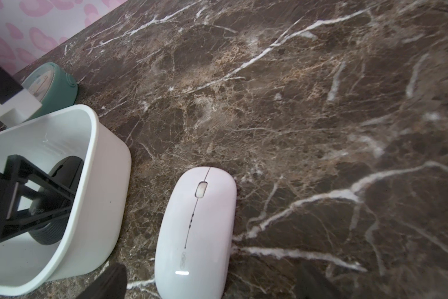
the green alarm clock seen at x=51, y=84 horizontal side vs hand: left
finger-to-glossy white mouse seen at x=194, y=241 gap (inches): 2.0
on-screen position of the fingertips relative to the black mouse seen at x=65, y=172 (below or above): below
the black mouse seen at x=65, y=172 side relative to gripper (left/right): left
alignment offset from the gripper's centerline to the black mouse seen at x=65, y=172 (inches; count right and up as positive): [-6.7, -1.0]
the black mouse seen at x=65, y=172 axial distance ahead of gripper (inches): 5.4
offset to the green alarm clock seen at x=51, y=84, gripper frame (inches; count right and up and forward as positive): [-10.2, 2.1, 10.9]
